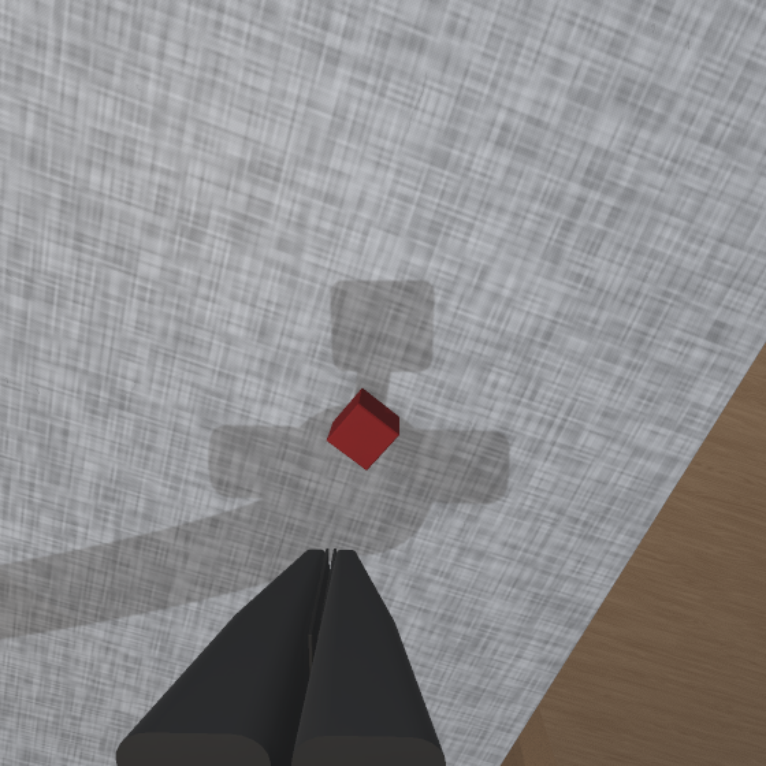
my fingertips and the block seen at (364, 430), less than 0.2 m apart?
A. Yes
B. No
A

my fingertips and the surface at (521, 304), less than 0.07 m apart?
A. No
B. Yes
A

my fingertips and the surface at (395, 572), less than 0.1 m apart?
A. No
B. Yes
A

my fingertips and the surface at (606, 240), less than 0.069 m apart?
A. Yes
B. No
B

